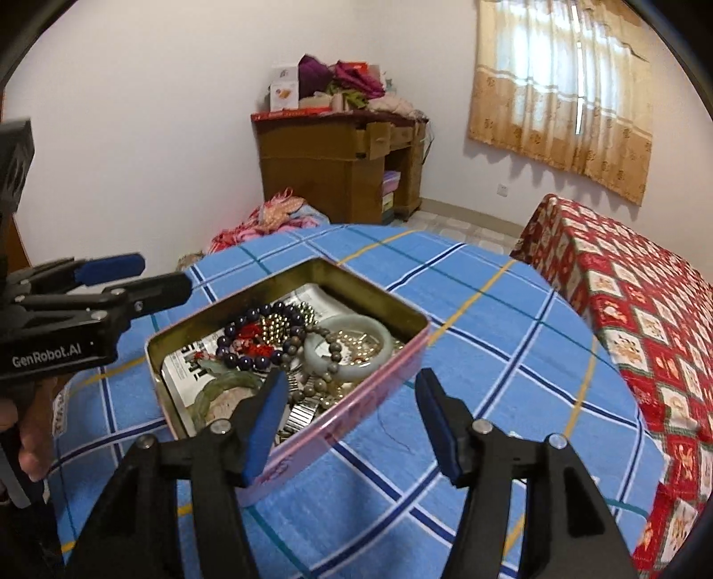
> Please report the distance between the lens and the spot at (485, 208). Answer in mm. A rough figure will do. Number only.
1900
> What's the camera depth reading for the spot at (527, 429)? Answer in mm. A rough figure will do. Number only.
167
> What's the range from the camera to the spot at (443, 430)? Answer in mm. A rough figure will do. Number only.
77
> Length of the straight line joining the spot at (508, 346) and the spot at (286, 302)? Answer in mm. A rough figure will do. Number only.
231
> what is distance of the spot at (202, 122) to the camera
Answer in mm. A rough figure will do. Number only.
872
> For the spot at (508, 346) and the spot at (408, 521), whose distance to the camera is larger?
spot at (508, 346)
